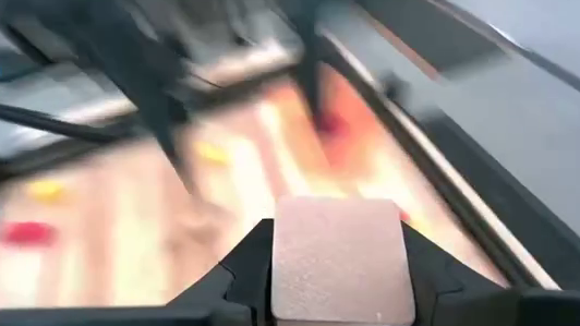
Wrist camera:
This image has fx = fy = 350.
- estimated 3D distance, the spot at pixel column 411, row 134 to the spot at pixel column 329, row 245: 56.6 cm
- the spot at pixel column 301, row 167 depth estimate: 60.1 cm
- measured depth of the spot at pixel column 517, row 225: 48.7 cm
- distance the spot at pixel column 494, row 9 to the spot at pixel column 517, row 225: 251.6 cm
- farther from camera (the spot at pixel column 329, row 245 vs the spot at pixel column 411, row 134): the spot at pixel column 411, row 134
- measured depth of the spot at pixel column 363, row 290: 7.2 cm
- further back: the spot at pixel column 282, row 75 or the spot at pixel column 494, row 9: the spot at pixel column 494, row 9
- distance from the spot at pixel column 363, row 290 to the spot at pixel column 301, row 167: 52.9 cm
